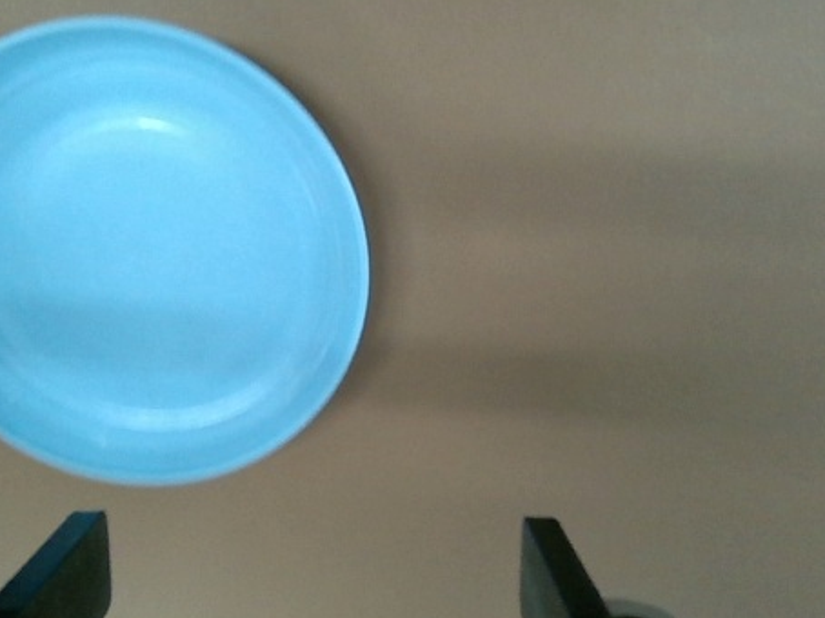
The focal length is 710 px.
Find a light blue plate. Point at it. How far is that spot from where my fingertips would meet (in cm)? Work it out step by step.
Where the fingertips would meet: pixel (321, 533), depth ≈ 16.4 cm
Light blue plate: pixel (128, 242), depth ≈ 30.4 cm
Ahead = object depth - fingertip depth = 30.4 - 16.4 = 14.0 cm
Right of the fingertips ≈ -9.3 cm
Down from the fingertips ≈ -7.5 cm
Distance = √(ahead² + right² + down²) = √(14.0² + (-9.3)² + (-7.5)²) = 18.4 cm
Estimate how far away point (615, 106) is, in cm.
29.3
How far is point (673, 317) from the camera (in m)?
0.32
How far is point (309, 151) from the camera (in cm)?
28.5
